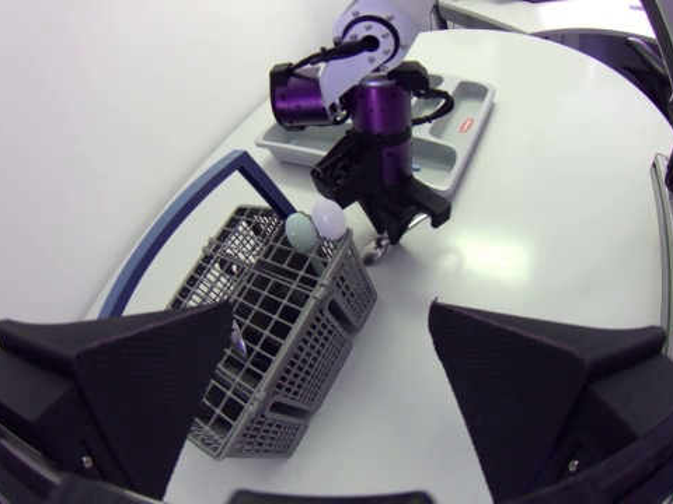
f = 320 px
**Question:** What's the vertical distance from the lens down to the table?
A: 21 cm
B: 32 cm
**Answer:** B

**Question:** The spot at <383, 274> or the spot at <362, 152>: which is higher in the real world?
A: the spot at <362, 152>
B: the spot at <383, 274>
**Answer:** A

